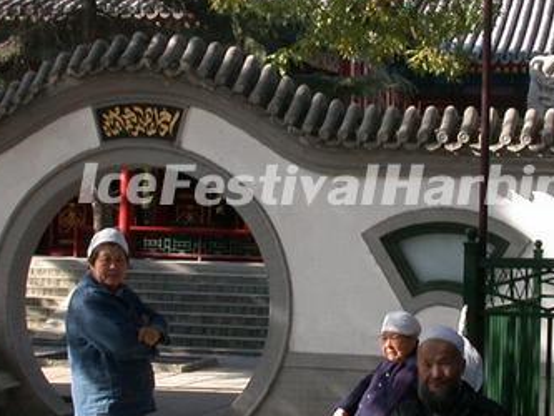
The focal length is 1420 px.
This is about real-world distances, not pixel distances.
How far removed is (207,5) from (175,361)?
13.8 feet

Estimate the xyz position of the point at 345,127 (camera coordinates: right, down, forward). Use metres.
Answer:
(0.47, -0.55, 9.69)

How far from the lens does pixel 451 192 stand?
9.62 m

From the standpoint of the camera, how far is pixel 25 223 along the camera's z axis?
10.3 metres

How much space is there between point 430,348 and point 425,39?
533 cm

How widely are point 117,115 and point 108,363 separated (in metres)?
3.70

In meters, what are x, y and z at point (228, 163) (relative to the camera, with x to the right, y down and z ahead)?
(-0.34, -0.31, 9.93)

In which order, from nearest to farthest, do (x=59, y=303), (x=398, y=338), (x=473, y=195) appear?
(x=398, y=338)
(x=473, y=195)
(x=59, y=303)

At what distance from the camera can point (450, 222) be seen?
9611 millimetres

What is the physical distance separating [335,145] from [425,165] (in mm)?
628

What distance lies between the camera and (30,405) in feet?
33.4

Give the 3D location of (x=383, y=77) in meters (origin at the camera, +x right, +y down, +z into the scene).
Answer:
(1.20, -1.47, 15.95)

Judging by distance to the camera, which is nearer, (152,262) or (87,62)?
(87,62)

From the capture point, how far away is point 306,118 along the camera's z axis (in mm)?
9763

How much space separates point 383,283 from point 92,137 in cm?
230

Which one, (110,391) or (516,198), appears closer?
(110,391)

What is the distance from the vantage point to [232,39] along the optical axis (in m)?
16.5

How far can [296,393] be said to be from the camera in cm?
988

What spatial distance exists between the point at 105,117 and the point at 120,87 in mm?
254

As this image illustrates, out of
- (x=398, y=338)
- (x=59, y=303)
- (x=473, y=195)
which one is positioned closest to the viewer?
(x=398, y=338)

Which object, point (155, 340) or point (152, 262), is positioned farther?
point (152, 262)

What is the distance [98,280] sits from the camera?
6623 mm

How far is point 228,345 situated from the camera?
1841 centimetres
